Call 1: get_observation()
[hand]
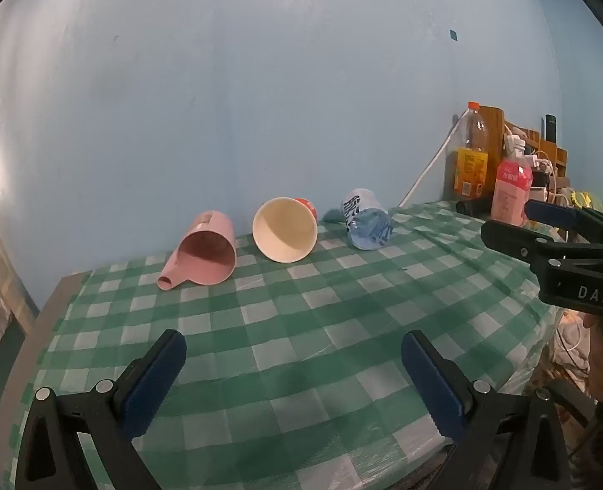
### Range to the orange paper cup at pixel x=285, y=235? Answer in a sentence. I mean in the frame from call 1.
The orange paper cup at pixel x=285, y=235 lies at roughly 15.3 inches from the camera.

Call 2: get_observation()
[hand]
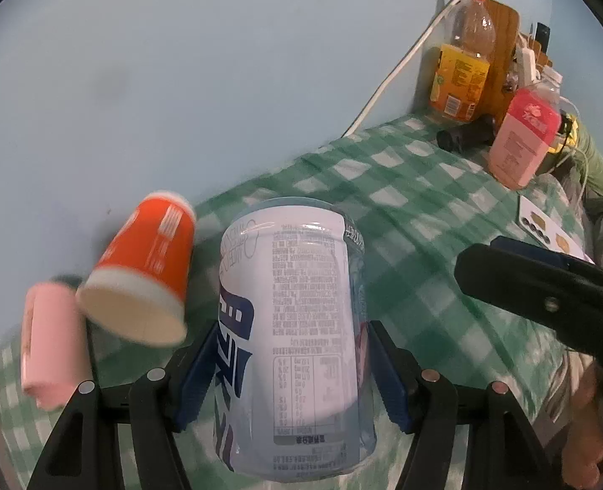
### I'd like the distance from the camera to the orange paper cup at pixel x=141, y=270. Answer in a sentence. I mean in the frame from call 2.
The z-distance from the camera to the orange paper cup at pixel x=141, y=270 is 5.3 inches.

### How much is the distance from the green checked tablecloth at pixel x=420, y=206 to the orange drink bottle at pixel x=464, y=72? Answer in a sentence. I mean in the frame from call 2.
The direct distance between the green checked tablecloth at pixel x=420, y=206 and the orange drink bottle at pixel x=464, y=72 works out to 10.3 inches.

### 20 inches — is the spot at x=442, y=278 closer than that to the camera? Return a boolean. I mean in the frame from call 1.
True

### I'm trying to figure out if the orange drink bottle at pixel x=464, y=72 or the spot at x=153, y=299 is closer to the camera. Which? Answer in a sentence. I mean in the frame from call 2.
Of the orange drink bottle at pixel x=464, y=72 and the spot at x=153, y=299, the one in front from the camera's view is the spot at x=153, y=299.

